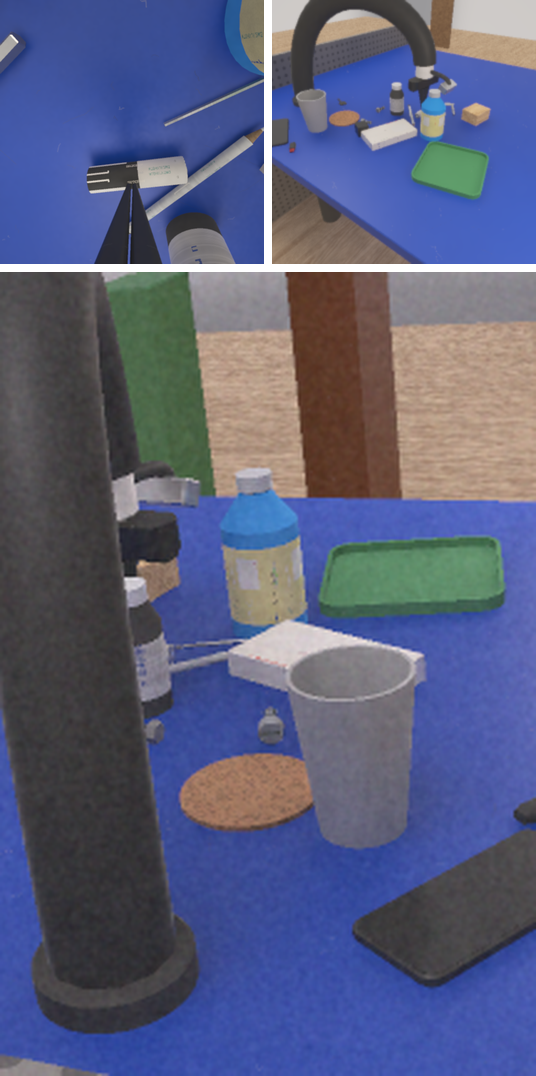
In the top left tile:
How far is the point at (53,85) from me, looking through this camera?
4.3 in

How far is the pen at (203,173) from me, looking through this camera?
4.9 in

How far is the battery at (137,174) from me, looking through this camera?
4.5 in

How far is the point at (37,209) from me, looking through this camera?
6.0 in

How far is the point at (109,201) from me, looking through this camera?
5.8 in

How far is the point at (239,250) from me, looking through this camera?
6.7 in

